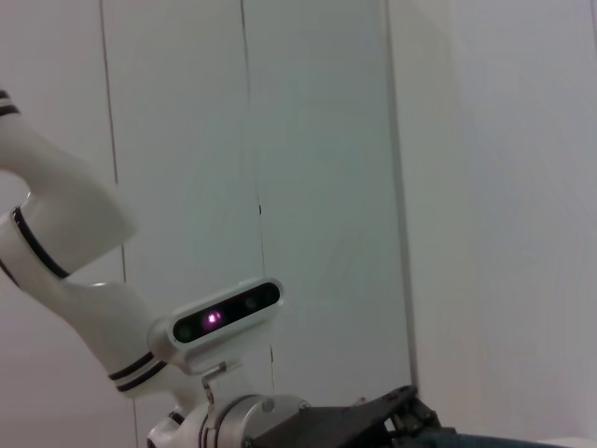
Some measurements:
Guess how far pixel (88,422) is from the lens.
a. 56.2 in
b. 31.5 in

a.

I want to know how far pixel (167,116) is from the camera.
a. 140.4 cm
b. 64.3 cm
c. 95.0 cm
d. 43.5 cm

a.

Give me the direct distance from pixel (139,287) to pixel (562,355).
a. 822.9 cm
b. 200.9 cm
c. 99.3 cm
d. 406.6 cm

c.

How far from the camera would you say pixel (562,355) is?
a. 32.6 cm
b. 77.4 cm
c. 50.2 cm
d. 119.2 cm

b.

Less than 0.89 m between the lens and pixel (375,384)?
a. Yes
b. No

b.

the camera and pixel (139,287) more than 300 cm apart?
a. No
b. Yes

a.

